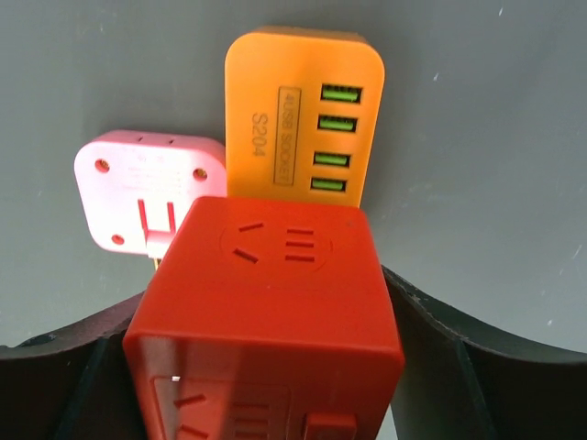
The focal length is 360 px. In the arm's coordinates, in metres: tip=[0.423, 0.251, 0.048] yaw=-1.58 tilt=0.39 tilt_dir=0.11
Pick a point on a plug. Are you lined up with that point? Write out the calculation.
Plug: pixel (261, 336)
Where the gripper would land: (284, 271)
Offset right in the picture ≈ 0.000 m
Offset up in the picture ≈ 0.029 m (measured in the arm's xy plane; from this camera angle, the point appears below the landing spot)
Picture right, in the arm's axes = (cos(yaw), sin(yaw)) = (cos(-1.58), sin(-1.58)) = (-0.009, -1.000)
Picture up, in the arm's axes = (-sin(yaw), cos(yaw)) = (1.000, -0.009)
Move = offset right × picture right + offset up × picture up = 0.000 × (-0.009, -1.000) + 0.029 × (1.000, -0.009) = (0.029, 0.000) m
Goal = tip + move = (0.423, 0.251) + (0.029, 0.000) = (0.452, 0.251) m
Distance to move = √(0.029² + 0.000²) = 0.029 m
Lined up (within 0.02 m)? 0.029 ≥ 0.02, so no
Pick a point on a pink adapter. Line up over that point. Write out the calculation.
Pink adapter: pixel (139, 179)
Where the gripper would land: (284, 271)
Offset right in the picture ≈ -0.059 m
Offset up in the picture ≈ 0.034 m
Picture right, in the arm's axes = (cos(yaw), sin(yaw)) = (cos(-1.58), sin(-1.58)) = (-0.009, -1.000)
Picture up, in the arm's axes = (-sin(yaw), cos(yaw)) = (1.000, -0.009)
Move = offset right × picture right + offset up × picture up = -0.059 × (-0.009, -1.000) + 0.034 × (1.000, -0.009) = (0.035, 0.059) m
Goal = tip + move = (0.423, 0.251) + (0.035, 0.059) = (0.458, 0.310) m
Distance to move = √(0.035² + 0.059²) = 0.069 m
Lined up already (within 0.02 m)? 0.069 ≥ 0.02, so no
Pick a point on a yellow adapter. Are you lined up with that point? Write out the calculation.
Yellow adapter: pixel (304, 87)
Where the gripper would land: (284, 271)
Offset right in the picture ≈ 0.006 m
Offset up in the picture ≈ 0.072 m
Picture right, in the arm's axes = (cos(yaw), sin(yaw)) = (cos(-1.58), sin(-1.58)) = (-0.009, -1.000)
Picture up, in the arm's axes = (-sin(yaw), cos(yaw)) = (1.000, -0.009)
Move = offset right × picture right + offset up × picture up = 0.006 × (-0.009, -1.000) + 0.072 × (1.000, -0.009) = (0.072, -0.007) m
Goal = tip + move = (0.423, 0.251) + (0.072, -0.007) = (0.495, 0.244) m
Distance to move = √(0.072² + (-0.007)²) = 0.072 m
Lined up (within 0.02 m)? 0.072 ≥ 0.02, so no
